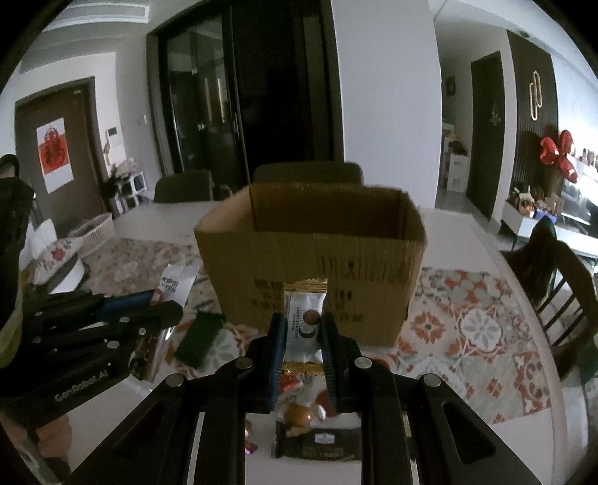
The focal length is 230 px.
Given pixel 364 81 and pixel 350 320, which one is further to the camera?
pixel 364 81

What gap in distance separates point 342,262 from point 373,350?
0.133m

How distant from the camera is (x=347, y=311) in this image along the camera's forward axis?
0.749 ft

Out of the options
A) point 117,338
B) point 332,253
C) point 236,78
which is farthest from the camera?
point 236,78

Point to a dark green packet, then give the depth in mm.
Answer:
[198, 340], 274 mm

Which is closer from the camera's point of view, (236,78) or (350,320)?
(350,320)

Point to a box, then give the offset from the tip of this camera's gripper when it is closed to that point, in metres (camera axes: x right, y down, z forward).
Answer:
[305,261], offset (0.001, -0.033, 0.076)

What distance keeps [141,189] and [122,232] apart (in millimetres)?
1462

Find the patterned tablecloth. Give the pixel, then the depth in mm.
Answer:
[467,328], 251 mm

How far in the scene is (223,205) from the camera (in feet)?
0.903

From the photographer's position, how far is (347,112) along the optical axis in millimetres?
1104

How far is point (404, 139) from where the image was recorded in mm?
1106

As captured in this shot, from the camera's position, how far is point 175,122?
57.96 inches

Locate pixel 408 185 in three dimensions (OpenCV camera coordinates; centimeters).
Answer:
(64.5, -43.9, 125.5)

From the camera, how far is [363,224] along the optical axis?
319mm

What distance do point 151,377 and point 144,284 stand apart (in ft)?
1.177

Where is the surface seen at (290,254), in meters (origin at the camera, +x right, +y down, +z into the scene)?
(-0.011, -0.002, 0.205)

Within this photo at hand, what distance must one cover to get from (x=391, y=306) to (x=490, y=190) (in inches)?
114.78

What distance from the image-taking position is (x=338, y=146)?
1.234 meters

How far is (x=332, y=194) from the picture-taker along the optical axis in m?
0.307
